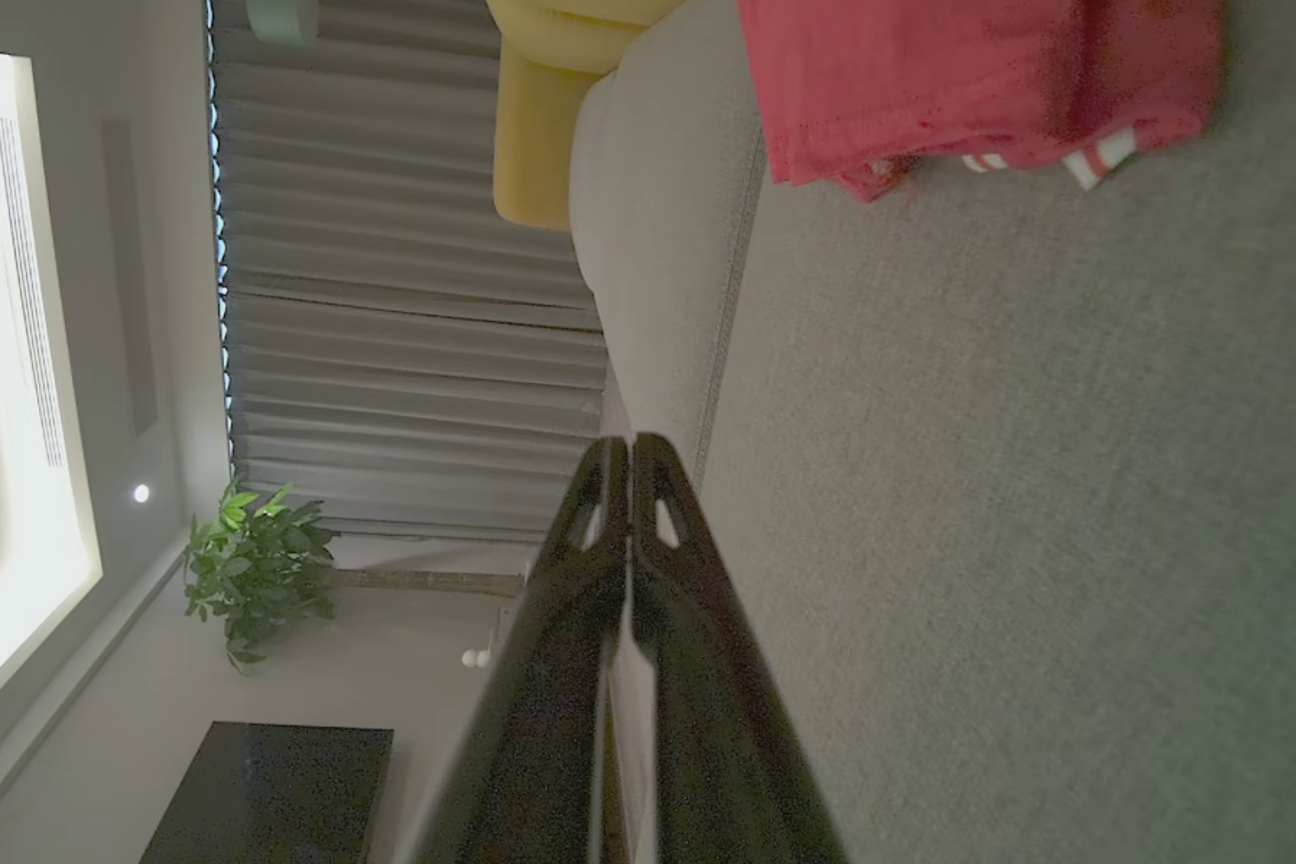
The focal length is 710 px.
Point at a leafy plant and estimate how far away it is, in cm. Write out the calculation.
Pixel: (259, 558)
Edges: (257, 492), (260, 659)
Size in the image = √((260 - 257)² + (659 - 492)²) = 167 px
True size ≈ 77.1 cm
Depth = focal length · true size / size in the image = 710 · 77.1 / 167 = 327.8 cm
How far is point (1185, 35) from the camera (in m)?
0.120
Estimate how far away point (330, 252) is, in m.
3.533
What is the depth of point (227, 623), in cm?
314.5
